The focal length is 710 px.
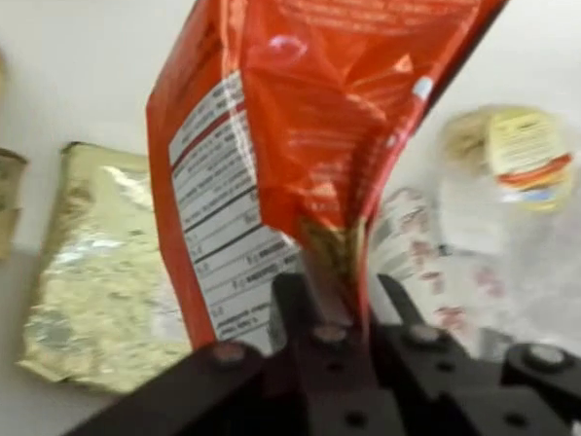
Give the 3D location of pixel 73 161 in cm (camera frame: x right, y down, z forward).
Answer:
(-21.6, -5.7, 69.2)

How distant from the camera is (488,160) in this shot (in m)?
0.682

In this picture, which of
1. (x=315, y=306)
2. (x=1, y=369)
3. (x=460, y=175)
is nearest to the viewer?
(x=315, y=306)

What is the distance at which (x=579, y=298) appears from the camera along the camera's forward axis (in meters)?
0.809

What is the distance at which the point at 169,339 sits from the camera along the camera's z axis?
2.021ft

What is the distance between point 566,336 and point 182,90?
74.4cm

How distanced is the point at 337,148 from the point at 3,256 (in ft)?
1.876

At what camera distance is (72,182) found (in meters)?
0.678

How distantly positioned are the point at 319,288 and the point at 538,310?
0.700 m

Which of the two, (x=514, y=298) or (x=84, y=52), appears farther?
(x=514, y=298)

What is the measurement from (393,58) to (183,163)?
56mm

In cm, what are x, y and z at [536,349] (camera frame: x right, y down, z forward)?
(4.3, 2.3, 13.2)

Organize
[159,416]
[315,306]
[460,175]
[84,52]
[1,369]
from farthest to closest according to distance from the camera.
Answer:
[460,175] → [84,52] → [1,369] → [315,306] → [159,416]

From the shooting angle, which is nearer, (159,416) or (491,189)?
(159,416)

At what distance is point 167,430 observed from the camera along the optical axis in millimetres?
98

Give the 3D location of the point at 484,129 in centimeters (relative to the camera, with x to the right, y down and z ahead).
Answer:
(17.7, -8.2, 69.5)

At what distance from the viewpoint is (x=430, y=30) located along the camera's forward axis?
15.8 centimetres

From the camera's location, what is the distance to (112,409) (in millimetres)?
103

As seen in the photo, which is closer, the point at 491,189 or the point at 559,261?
the point at 491,189

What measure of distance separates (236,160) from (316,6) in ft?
0.124

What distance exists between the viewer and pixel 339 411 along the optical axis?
0.101 metres

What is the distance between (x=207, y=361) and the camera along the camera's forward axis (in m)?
0.117

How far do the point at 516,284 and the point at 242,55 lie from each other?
672 mm
